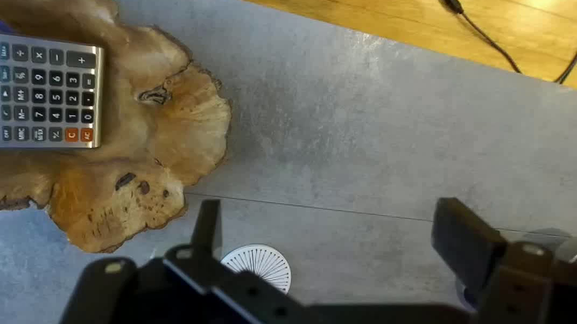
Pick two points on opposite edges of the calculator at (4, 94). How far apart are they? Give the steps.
True size ≈ 10.0 cm
Edge pixels: (4, 33), (4, 147)
Size in the image = 147 - 33 = 114 px
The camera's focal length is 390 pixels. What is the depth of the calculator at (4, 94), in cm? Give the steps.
Distance from the camera = focal length × true size / size in the image = 390 × 10.0 / 114 = 34.2 cm
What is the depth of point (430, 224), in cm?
56.0
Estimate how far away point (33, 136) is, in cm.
37.2
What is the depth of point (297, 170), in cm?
49.5
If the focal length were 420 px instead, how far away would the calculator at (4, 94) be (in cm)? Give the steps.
Distance from the camera = focal length × true size / size in the image = 420 × 10.0 / 114 = 36.8 cm
